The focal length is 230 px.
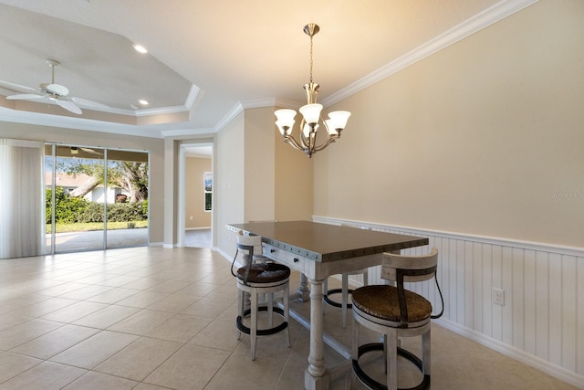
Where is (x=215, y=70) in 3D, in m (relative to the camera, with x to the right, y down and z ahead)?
(-0.94, -1.53, 2.88)

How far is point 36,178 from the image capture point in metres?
4.74

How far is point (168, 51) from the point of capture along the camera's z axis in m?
2.50

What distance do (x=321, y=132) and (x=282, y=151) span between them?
0.74 m

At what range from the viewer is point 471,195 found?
205 centimetres

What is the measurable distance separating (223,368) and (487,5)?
11.2 feet

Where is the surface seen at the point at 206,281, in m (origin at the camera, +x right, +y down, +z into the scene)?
(-1.24, 1.26, 3.38)

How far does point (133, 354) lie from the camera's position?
1804mm

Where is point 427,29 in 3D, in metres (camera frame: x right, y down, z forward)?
(1.24, -1.51, 2.13)

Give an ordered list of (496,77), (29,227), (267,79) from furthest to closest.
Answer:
(29,227) > (267,79) > (496,77)

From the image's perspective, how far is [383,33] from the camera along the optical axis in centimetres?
219

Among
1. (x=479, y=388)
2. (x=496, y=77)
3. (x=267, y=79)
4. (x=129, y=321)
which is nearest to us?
(x=479, y=388)

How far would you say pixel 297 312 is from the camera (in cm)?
236

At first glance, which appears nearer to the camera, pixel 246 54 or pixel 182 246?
pixel 246 54

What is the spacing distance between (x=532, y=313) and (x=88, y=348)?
135 inches

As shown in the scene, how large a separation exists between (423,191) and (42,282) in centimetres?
514

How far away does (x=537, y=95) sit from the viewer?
1.70 meters

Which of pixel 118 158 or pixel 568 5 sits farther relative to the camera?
pixel 118 158

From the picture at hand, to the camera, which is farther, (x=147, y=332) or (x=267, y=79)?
(x=267, y=79)

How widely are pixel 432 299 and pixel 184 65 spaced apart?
3740mm

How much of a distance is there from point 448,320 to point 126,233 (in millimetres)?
6771

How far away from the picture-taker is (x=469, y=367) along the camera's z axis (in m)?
1.68

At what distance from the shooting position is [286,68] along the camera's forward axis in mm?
2803
